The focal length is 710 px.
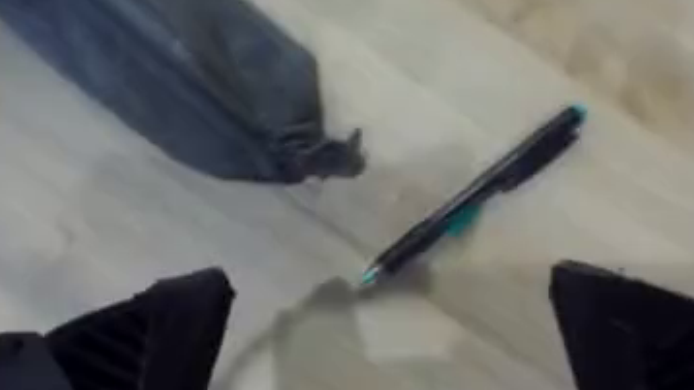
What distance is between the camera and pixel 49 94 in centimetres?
37.6

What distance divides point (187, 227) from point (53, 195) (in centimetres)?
7.1

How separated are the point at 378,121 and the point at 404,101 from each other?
1.6cm

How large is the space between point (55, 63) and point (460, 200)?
0.203 metres

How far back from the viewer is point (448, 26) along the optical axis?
1.203 feet

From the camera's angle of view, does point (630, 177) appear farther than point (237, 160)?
Yes

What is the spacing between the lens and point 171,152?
1.123 feet

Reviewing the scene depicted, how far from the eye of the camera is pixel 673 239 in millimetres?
348

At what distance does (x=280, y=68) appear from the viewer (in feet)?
1.098

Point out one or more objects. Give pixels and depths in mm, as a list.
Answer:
- pen (473, 202): 349 mm

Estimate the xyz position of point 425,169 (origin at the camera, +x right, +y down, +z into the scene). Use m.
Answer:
(0.040, -0.013, 0.360)

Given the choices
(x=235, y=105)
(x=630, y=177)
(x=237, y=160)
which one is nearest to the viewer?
(x=235, y=105)

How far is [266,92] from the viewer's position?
0.320m

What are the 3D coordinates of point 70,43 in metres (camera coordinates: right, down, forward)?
(-0.118, -0.064, 0.315)

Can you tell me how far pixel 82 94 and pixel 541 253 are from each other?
248 millimetres

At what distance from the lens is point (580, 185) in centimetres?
35.4

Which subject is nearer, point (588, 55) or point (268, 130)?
point (268, 130)

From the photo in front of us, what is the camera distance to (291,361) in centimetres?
35.6
